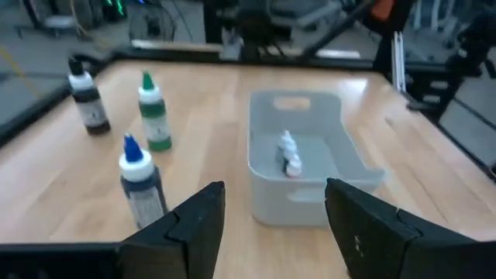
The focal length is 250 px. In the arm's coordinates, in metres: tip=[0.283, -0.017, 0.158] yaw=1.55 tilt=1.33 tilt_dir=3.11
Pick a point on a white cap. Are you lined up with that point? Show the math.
White cap: at (136, 170)
Going straight down, the gripper lands: below the picture
Error right in the picture ≈ -0.107 m
Error up in the picture ≈ 0.088 m
Picture right, in the arm's axes = (cos(yaw), sin(yaw)) = (cos(1.55), sin(1.55)) = (0.021, 1.000)
Picture up, in the arm's axes = (-sin(yaw), cos(yaw)) = (-1.000, 0.021)
Move = error right × picture right + error up × picture up = -0.107 × (0.021, 1.000) + 0.088 × (-1.000, 0.021) = (-0.090, -0.105) m
Target = tip + move = (0.283, -0.017) + (-0.090, -0.105) = (0.193, -0.122) m
Distance to move = √((-0.090)² + (-0.105)²) = 0.138 m
Lined up (within 0.02 m)? 0.138 ≥ 0.02, so no
